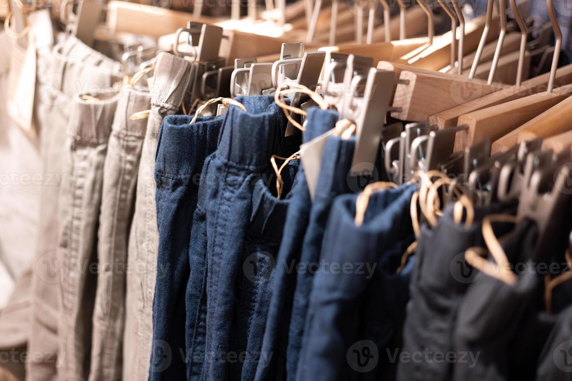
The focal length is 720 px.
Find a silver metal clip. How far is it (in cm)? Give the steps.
Pixel: (296, 74)
Edge pixels: (288, 135), (300, 42)
Apparent size = sqrt((300 - 288)**2 + (135 - 42)**2) = 94 px
Real size ~ 6.0 cm
Depth = focal length * real size / apparent size = 720 * 6.0 / 94 = 46.0 cm
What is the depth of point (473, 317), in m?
0.336
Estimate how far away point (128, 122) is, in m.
0.516
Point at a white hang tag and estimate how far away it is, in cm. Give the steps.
Pixel: (23, 87)
Edge pixels: (24, 131), (28, 41)
Apparent size = sqrt((28 - 24)**2 + (131 - 41)**2) = 90 px
Real size ~ 8.0 cm
Depth = focal length * real size / apparent size = 720 * 8.0 / 90 = 64.0 cm
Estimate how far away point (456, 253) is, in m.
0.345
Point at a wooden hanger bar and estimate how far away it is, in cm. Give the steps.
Pixel: (434, 93)
Edge pixels: (393, 100), (501, 84)
Apparent size = sqrt((501 - 393)**2 + (100 - 84)**2) = 109 px
Real size ~ 6.7 cm
Depth = focal length * real size / apparent size = 720 * 6.7 / 109 = 44.3 cm
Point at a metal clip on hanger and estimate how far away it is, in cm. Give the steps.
Pixel: (367, 114)
Edge pixels: (360, 173), (374, 69)
Apparent size = sqrt((374 - 360)**2 + (173 - 69)**2) = 105 px
Real size ~ 5.9 cm
Depth = focal length * real size / apparent size = 720 * 5.9 / 105 = 40.5 cm
